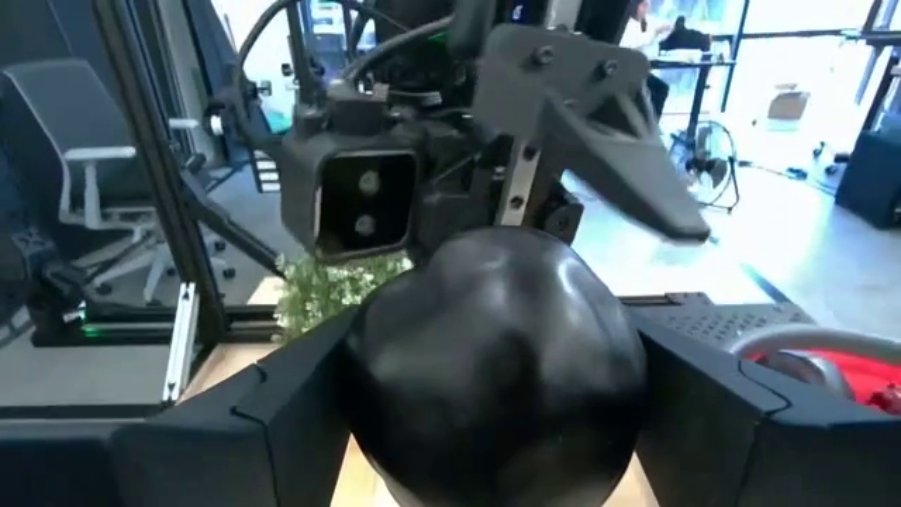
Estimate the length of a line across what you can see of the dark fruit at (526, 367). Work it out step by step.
True span ≈ 5.4 cm
Opposite edges: (344, 367), (646, 367)
Span in the image = 646 - 344 = 302 px
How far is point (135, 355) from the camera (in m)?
0.66
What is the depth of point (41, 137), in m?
1.88
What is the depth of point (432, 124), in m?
0.19
